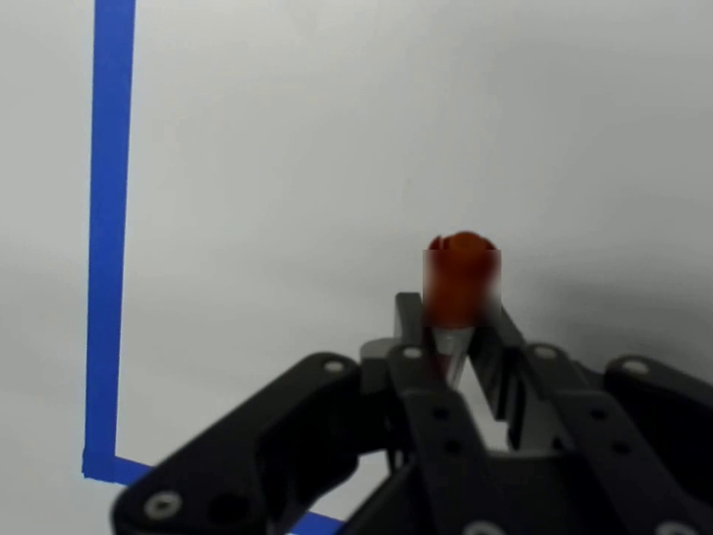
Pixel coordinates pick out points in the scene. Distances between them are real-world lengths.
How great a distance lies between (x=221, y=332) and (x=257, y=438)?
0.245m

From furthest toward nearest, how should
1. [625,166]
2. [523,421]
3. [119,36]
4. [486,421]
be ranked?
[486,421] → [119,36] → [625,166] → [523,421]

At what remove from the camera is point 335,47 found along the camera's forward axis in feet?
0.873

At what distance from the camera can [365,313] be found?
0.311 metres

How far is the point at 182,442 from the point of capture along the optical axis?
14.44 inches

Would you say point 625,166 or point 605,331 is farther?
point 605,331

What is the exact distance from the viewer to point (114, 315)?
0.342 m

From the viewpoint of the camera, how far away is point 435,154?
0.274 meters

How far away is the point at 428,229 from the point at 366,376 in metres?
0.172

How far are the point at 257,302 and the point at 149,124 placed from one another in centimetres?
11.6

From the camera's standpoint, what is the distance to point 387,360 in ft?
0.410

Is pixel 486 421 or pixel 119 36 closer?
pixel 119 36

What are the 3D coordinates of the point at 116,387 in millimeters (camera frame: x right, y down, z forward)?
(-160, 80, 362)

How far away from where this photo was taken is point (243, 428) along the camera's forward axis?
99 millimetres

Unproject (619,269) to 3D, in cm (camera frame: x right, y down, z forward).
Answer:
(13.2, 0.1, 27.8)

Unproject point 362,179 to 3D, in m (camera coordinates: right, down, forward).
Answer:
(0.003, -0.046, 0.285)

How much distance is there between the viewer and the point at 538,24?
24.8 centimetres

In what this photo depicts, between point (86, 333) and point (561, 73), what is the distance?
31.5 cm

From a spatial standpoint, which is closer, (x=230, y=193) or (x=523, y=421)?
(x=523, y=421)

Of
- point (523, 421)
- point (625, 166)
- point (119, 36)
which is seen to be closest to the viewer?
point (523, 421)

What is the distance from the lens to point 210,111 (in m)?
0.288

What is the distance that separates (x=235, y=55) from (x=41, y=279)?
193 mm

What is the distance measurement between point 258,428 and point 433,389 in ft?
0.112
